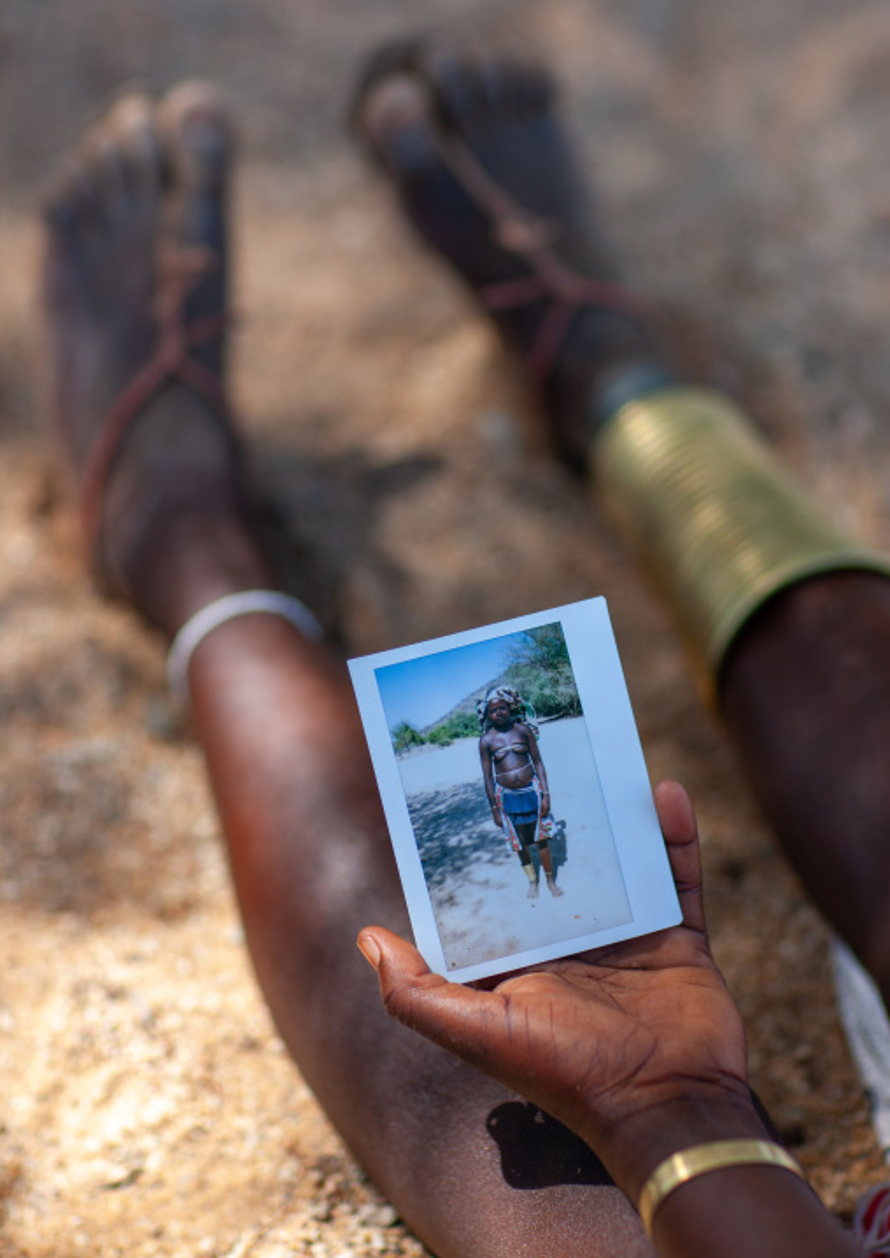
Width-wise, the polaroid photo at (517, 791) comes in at 87 millimetres.
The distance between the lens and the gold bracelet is 472 millimetres.
